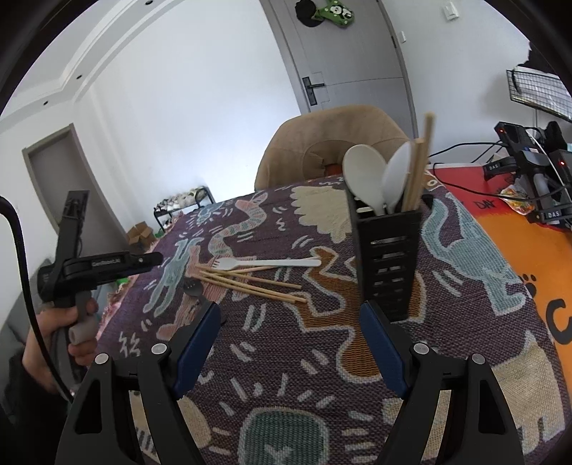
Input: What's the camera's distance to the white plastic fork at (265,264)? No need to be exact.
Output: Approximately 31 cm
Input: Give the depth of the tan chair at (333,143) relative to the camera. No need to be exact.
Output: Approximately 64 cm
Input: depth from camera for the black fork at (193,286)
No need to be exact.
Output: Approximately 33 cm
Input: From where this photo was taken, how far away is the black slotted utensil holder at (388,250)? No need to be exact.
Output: Approximately 14 cm
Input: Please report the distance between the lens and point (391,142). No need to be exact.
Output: Approximately 52 cm
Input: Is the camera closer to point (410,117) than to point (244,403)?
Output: No
